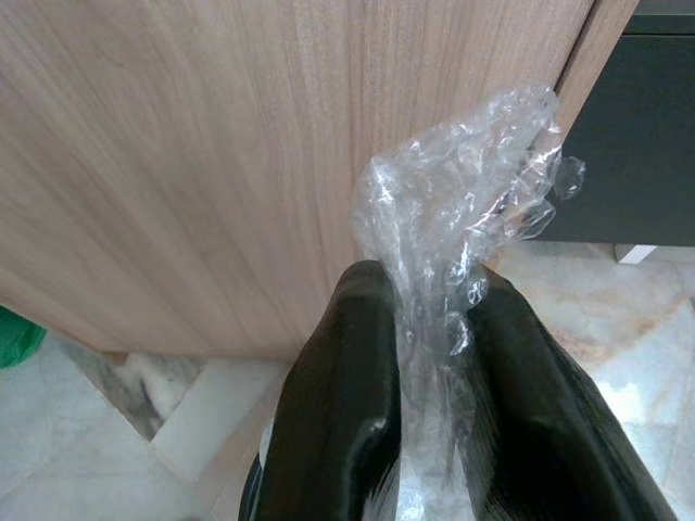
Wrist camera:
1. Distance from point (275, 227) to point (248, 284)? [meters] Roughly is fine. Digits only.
0.12
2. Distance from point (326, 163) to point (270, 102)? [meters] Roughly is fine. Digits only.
0.05
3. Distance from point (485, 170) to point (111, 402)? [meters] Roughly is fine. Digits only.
0.88
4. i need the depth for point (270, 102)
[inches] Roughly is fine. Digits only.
8
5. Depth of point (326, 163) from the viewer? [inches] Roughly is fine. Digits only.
10
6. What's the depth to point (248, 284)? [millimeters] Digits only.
428
